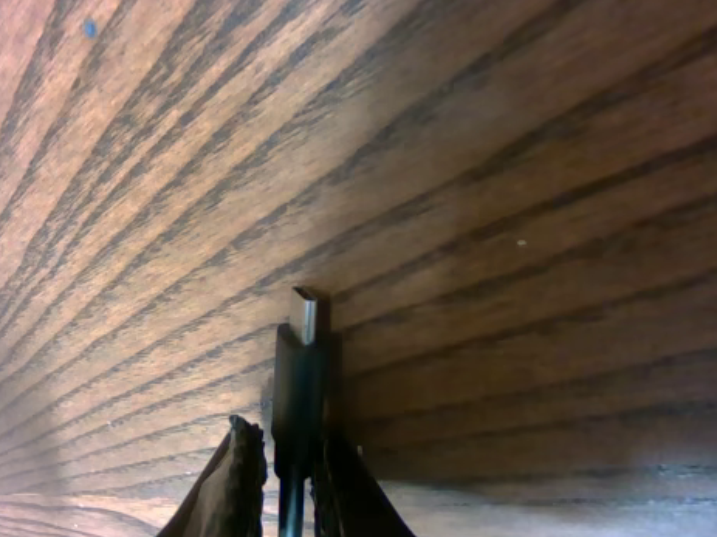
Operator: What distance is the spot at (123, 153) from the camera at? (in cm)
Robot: approx. 9.0cm
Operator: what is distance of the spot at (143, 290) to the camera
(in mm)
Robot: approx. 104mm
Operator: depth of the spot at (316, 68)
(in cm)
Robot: approx. 6.8cm
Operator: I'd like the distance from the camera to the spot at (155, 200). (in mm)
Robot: approx. 91mm
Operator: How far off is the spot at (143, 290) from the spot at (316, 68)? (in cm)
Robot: approx. 6.3cm
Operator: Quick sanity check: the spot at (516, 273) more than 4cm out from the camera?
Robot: yes
